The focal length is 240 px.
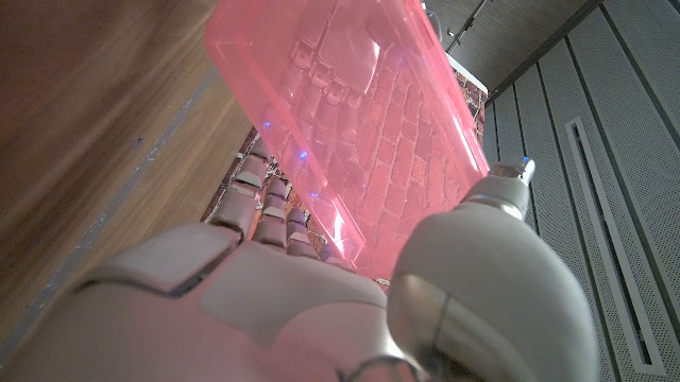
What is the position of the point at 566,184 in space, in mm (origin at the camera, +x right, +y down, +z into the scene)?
(1332, -84, 1413)

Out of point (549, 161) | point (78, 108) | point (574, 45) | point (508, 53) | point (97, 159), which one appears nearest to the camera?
point (78, 108)

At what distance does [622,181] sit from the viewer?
1.174 m

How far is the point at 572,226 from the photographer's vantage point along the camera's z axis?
1.294 metres

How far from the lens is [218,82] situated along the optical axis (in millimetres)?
385

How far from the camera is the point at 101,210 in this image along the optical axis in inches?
9.61

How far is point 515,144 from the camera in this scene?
1.922 meters

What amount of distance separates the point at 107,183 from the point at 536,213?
1948 millimetres

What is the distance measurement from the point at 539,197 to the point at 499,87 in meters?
1.361

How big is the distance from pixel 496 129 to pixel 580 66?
2.139 feet

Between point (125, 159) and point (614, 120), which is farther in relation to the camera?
point (614, 120)

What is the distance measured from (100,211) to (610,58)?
247.4 cm

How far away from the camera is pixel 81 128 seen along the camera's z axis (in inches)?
7.65

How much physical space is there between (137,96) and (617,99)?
7.068 feet

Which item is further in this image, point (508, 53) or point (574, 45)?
point (508, 53)

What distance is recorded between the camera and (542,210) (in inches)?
58.24

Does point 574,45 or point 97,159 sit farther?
point 574,45

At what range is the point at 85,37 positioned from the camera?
17.4 centimetres

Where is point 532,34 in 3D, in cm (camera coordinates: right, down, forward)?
(161.0, -130.4, 201.7)

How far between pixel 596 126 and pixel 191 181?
2046 millimetres

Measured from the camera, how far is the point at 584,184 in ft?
4.342

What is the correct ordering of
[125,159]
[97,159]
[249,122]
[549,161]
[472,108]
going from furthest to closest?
[549,161], [472,108], [249,122], [125,159], [97,159]

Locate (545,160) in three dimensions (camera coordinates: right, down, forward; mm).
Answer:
(1371, -243, 1608)
